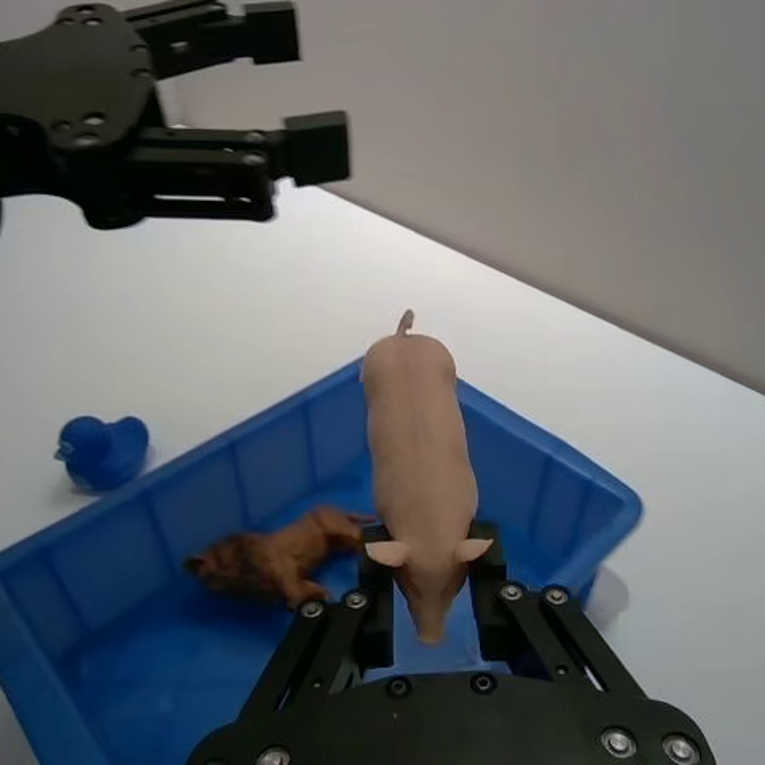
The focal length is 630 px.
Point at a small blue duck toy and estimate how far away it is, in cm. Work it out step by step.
Location: (101, 453)
Endpoints: (56, 454), (145, 454)
Apparent size = 145 - 56 = 89 px
Actual size ≈ 5.1 cm
Depth = focal length × actual size / apparent size = 630 × 5.1 / 89 = 36.1 cm
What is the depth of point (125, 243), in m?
0.629
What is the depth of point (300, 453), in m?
0.361
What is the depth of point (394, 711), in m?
0.106
